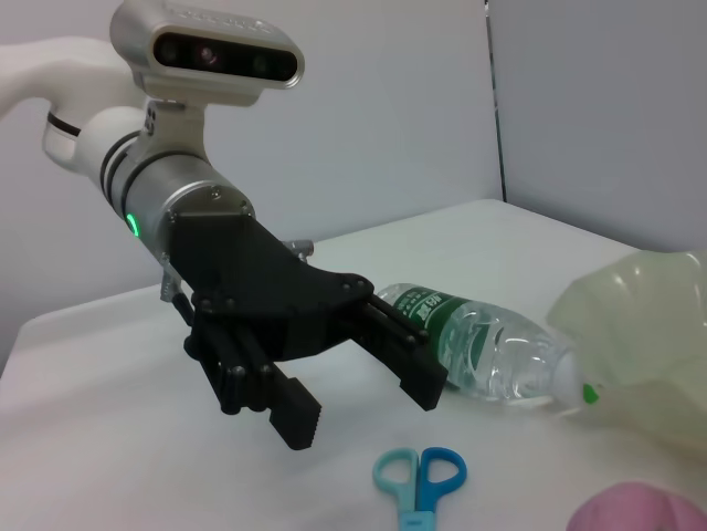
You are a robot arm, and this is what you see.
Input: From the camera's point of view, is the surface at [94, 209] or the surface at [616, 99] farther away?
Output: the surface at [94, 209]
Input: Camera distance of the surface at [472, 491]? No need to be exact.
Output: around 37 cm
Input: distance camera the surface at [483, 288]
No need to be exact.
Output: around 63 cm
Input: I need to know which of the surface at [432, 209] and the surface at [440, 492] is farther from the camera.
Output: the surface at [432, 209]
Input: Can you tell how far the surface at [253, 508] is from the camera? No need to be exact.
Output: around 39 cm
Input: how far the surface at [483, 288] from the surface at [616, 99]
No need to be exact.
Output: around 23 cm
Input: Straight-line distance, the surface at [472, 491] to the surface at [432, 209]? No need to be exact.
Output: around 57 cm
